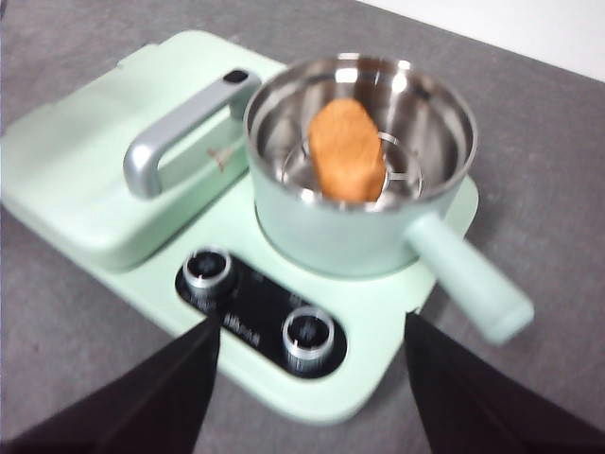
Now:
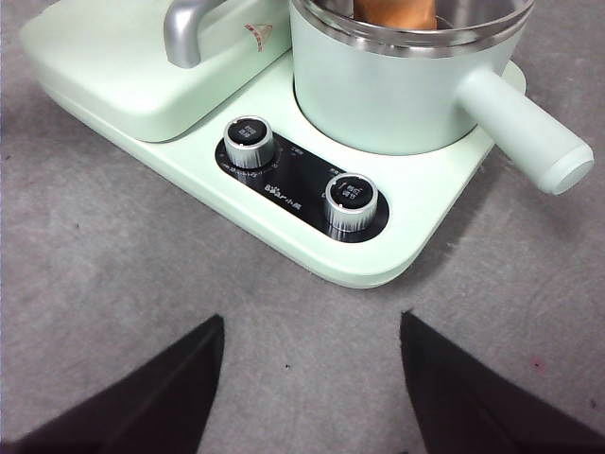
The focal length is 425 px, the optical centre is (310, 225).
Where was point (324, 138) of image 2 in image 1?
[283, 258]
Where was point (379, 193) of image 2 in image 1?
[336, 327]
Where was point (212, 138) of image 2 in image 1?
[172, 265]
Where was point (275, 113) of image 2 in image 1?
[235, 235]
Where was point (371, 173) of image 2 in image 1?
[329, 303]
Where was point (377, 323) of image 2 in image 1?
[339, 453]
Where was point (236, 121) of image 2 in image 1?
[196, 254]
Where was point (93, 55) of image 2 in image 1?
[54, 183]
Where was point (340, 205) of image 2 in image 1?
[298, 344]
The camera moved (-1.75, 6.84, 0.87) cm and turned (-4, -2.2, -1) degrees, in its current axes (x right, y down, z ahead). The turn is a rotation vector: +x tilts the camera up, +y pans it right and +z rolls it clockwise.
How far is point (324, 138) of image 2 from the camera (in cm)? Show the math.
Match in image 1: (283, 258)
Lens distortion: small
Corrected for the turn = (283, 258) rotated by (4, 2.2, 1) degrees = (299, 228)
Shift in y = 228 − 138 = 90 px
Pixels from centre = 228 − 225 = 3 px
Depth = (focal length × move down − pixels from centre × move ahead) / shift = (425 × 6.84 − 3 × 0.87) / 90 = (2907 − 2.61) / 90 = 2904.39 / 90 = 32.3 cm
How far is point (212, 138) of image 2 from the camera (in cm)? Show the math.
Match in image 1: (172, 265)
Lens distortion: small
Corrected for the turn = (172, 265) rotated by (4, 2.2, 1) degrees = (190, 233)
Shift in y = 233 − 138 = 95 px
Pixels from centre = 233 − 225 = 8 px
Depth = (focal length × move down − pixels from centre × move ahead) / shift = (425 × 6.84 − 8 × 0.87) / 95 = (2907 − 6.96) / 95 = 2900.04 / 95 = 30.5 cm
